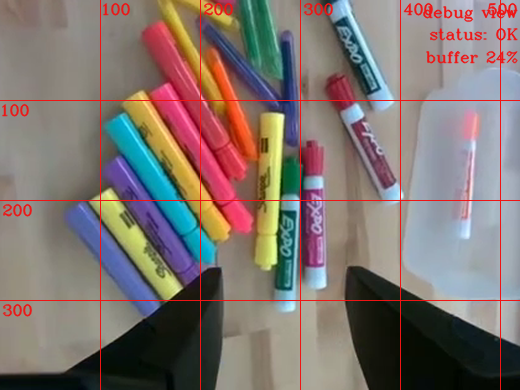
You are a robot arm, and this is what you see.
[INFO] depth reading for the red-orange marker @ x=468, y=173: 37.1 cm
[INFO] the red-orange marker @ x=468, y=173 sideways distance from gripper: Right by 18.9 cm
